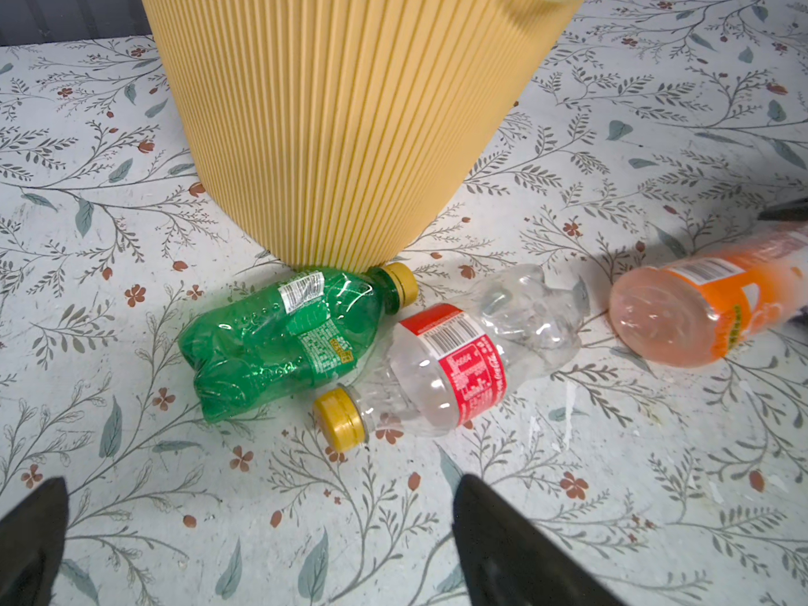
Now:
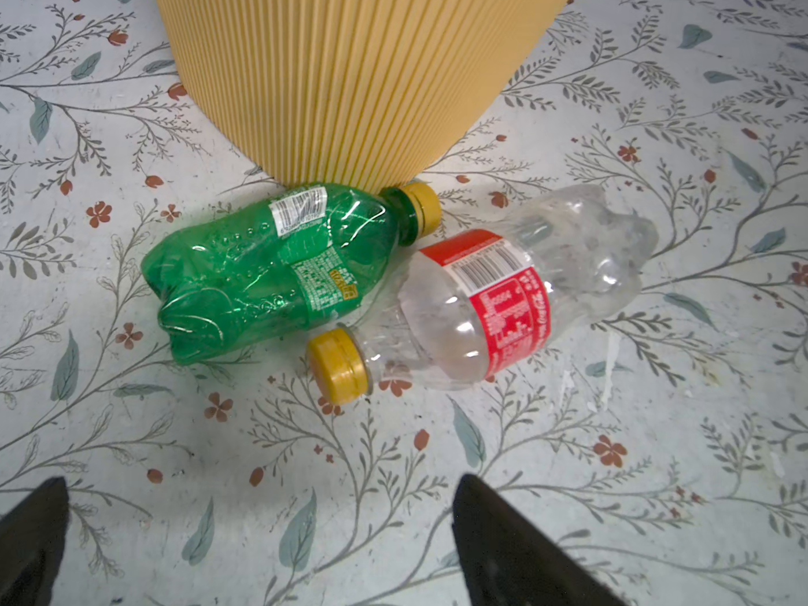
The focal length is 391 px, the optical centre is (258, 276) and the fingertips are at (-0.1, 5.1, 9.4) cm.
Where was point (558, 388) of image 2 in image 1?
[527, 432]
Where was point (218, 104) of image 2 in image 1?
[232, 198]
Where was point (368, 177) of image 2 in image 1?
[357, 260]
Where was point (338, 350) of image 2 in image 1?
[338, 405]
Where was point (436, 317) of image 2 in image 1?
[416, 375]
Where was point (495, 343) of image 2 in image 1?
[462, 396]
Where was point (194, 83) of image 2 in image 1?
[211, 181]
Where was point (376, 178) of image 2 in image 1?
[363, 260]
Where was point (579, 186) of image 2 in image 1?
[528, 262]
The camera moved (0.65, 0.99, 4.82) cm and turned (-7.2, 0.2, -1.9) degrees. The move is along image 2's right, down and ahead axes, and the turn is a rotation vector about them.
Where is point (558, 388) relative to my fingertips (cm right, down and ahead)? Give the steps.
Match in image 1: (527, 432)
Lens distortion: small
Without the rotation = (527, 432) rotated by (7.2, -0.2, 1.9) degrees = (510, 385)
Shift in x = 510 - 558 = -48 px
Pixels from centre = 510 - 258 = 252 px
Depth = (focal length * move right - pixels from centre * move ahead) / shift = (391 * 0.65 - 252 * 4.82) / (-48) = (254.15 - 1214.64) / (-48) = -960.49 / (-48) = 20.0 cm
Right of the camera ~ 15.4 cm
Down from the camera ~ 5.3 cm
Offset = (right, down, depth) - fingertips = (15.4, 5.3, 20.0) - (-0.1, 5.1, 9.4) = (15.5, 0.2, 10.6) cm
If I closed now, would that point be between the fingertips? no
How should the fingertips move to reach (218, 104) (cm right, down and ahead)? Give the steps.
Match in image 1: (232, 198)
Lens distortion: small, but non-square pixels can throw off triangulation
Estimated depth ~ 24.3 cm
Right of the camera ~ -2.5 cm
Down from the camera ~ -10.0 cm
Offset = (right, down, depth) - fingertips = (-2.5, -10.0, 24.3) - (-0.1, 5.1, 9.4) = (-2.4, -15.1, 14.9) cm
If I closed now, would that point be between the fingertips? no
